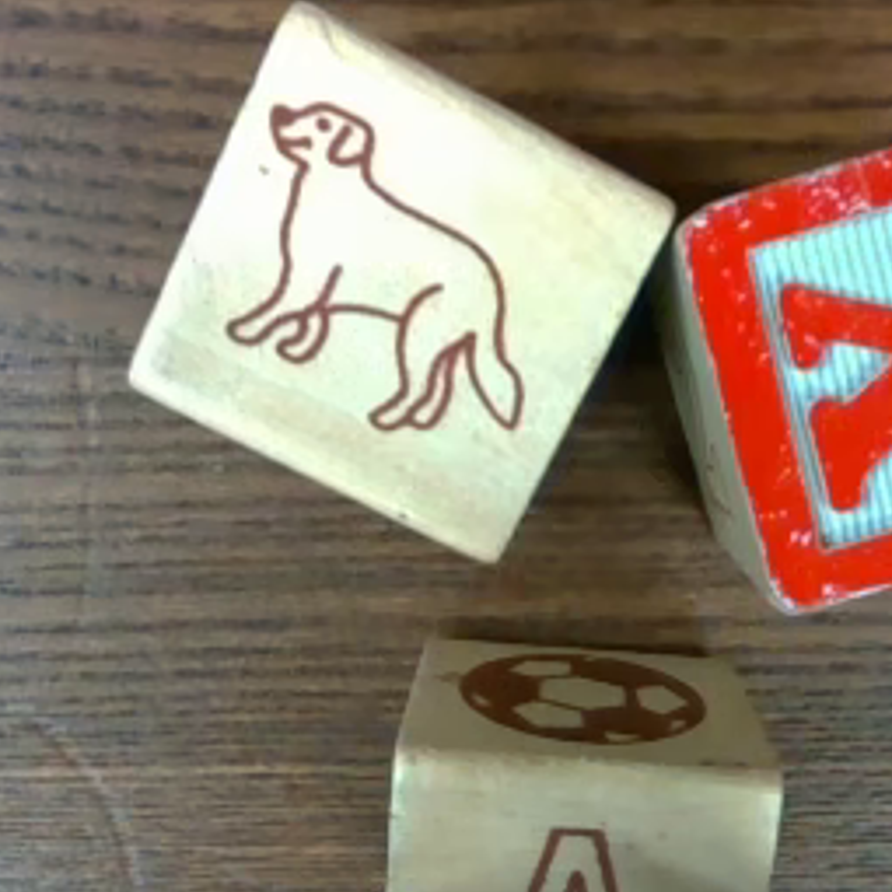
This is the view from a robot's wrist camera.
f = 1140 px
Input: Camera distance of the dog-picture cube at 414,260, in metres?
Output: Approximately 0.079m.
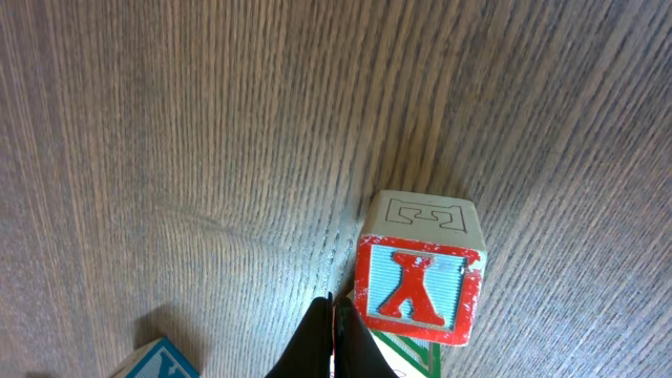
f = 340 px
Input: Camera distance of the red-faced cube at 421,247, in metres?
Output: Approximately 0.080m.
